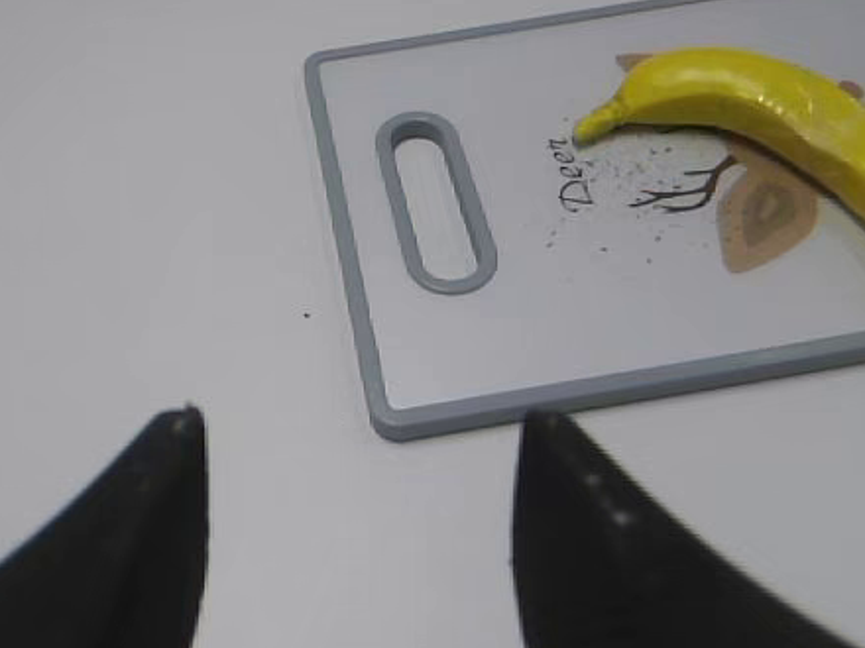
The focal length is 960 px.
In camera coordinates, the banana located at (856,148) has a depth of 40.9 cm.
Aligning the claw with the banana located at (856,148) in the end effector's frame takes 21.2 cm right and 4.0 cm down.
